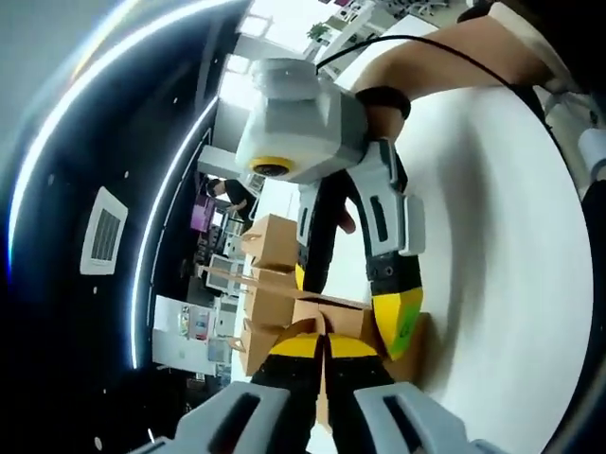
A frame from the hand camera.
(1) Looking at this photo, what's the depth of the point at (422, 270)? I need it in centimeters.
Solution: I'd estimate 22.1 centimeters.
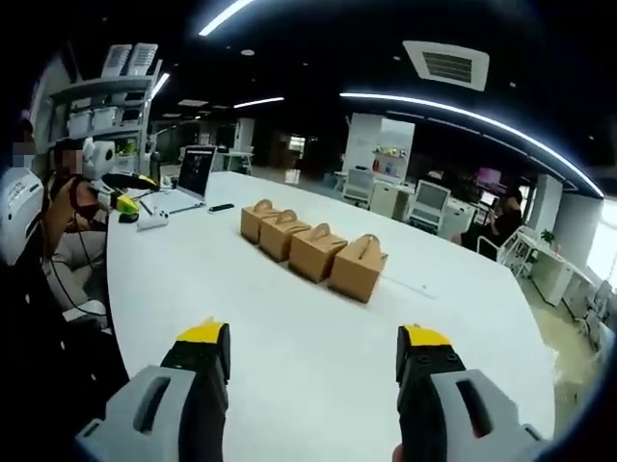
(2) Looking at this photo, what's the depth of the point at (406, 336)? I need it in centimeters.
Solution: I'd estimate 9.0 centimeters.
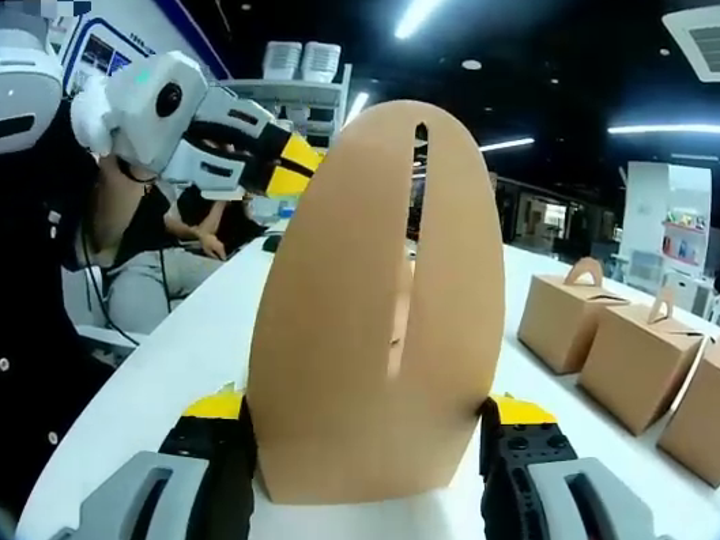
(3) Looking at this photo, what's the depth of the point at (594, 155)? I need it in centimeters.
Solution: I'd estimate 349.8 centimeters.
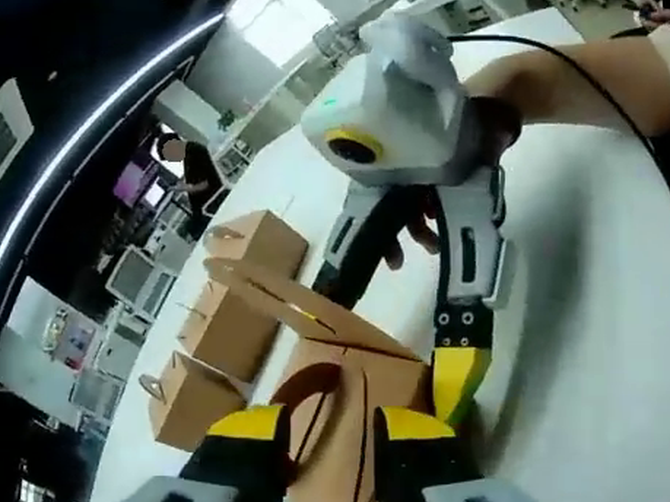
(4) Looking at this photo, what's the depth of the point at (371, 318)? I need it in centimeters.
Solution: I'd estimate 28.2 centimeters.
